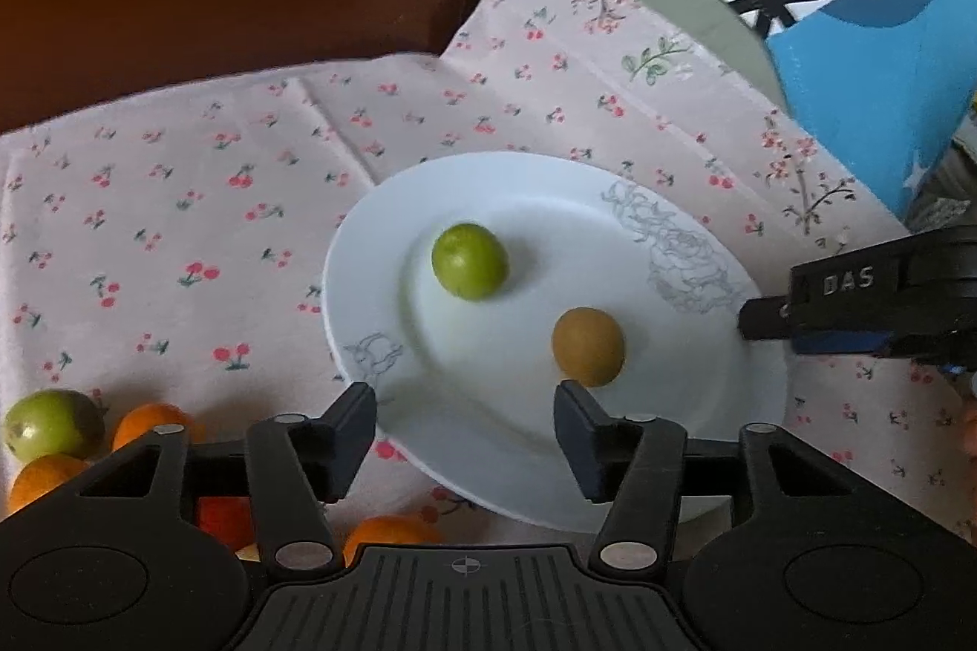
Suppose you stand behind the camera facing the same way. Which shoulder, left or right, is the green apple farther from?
Right
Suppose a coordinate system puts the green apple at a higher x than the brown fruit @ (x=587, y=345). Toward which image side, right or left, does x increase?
Left
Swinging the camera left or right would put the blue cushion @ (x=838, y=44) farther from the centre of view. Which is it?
Left
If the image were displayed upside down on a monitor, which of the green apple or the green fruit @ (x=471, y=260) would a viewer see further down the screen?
The green fruit
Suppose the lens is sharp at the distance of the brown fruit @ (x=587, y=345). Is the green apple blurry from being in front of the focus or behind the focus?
In front of the focus
